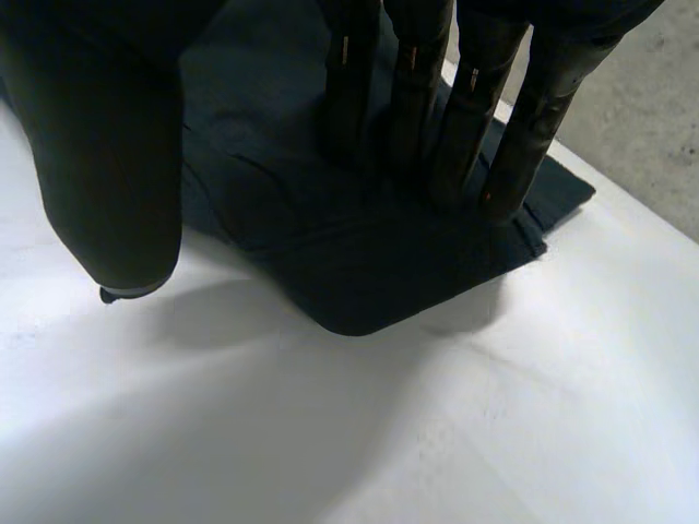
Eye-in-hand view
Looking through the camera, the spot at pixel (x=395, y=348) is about 16 centimeters away.
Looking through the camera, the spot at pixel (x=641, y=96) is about 53 centimeters away.
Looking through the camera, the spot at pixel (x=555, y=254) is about 29 centimeters away.
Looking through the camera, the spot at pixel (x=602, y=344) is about 23 centimeters away.
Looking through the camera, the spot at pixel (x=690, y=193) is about 52 centimeters away.
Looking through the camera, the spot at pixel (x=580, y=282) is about 28 centimeters away.
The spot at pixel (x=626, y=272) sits 33 centimeters from the camera.
